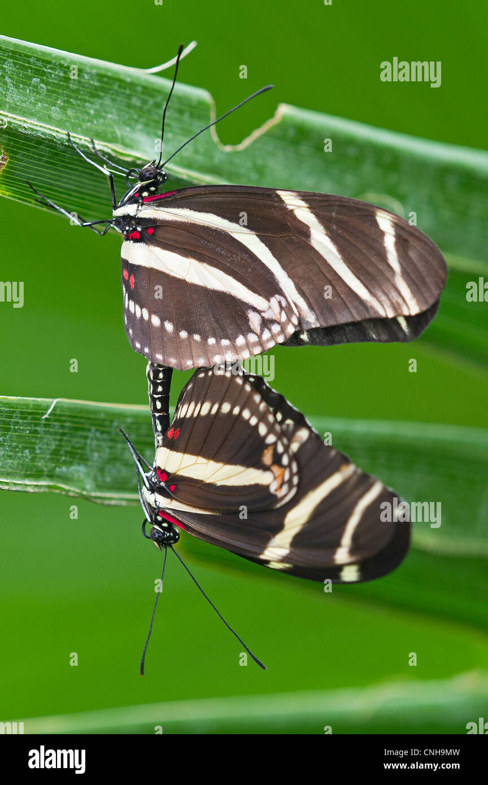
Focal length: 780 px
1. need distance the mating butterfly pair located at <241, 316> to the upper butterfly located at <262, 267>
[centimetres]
0.7 cm
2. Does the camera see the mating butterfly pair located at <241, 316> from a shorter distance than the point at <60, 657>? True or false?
true
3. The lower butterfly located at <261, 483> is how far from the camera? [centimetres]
10.1 cm
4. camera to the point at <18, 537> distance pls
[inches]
4.9 in
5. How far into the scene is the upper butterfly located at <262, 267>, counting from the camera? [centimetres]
10.0 cm
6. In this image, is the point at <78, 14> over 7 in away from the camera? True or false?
false
